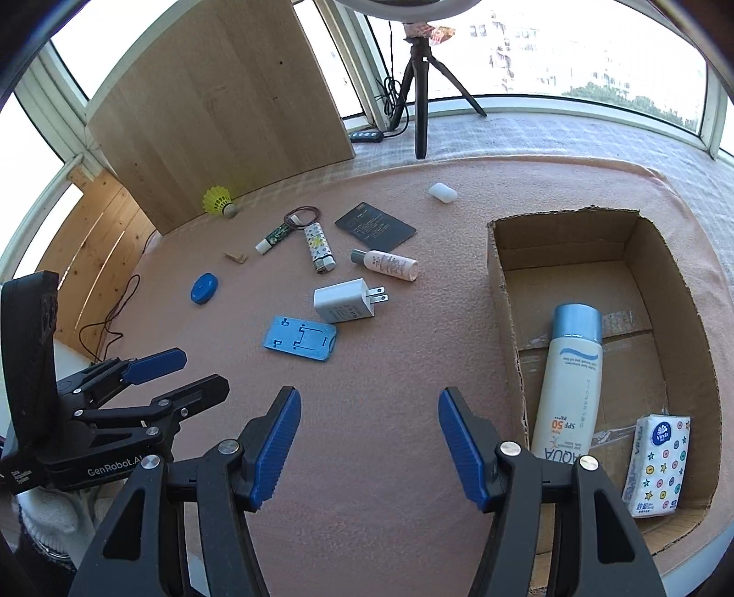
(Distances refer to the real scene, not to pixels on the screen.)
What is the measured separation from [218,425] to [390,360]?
201 mm

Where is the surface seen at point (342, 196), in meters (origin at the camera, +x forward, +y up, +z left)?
(0.370, 0.171, 0.036)

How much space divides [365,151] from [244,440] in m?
0.47

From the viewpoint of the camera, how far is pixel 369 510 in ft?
0.61

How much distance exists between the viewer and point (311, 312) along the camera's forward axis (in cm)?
29.1

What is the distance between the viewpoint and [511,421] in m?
0.18

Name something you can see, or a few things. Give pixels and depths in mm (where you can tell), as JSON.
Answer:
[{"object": "cardboard box", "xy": [497, 285]}, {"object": "pink mat", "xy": [367, 413], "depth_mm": 224}]

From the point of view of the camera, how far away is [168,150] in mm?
391

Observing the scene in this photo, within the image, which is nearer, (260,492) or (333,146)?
(260,492)

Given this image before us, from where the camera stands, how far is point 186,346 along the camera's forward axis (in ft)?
1.11

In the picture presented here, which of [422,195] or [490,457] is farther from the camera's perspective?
[422,195]

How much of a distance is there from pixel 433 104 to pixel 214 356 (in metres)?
0.57

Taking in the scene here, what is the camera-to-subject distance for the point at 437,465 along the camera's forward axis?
0.615 feet

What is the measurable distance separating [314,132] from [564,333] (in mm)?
445

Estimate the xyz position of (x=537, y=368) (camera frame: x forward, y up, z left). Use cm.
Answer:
(19.1, -3.9, -13.3)

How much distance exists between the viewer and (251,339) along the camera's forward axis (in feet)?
0.99

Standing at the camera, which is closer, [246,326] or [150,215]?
[246,326]

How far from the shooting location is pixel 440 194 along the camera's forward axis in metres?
0.30
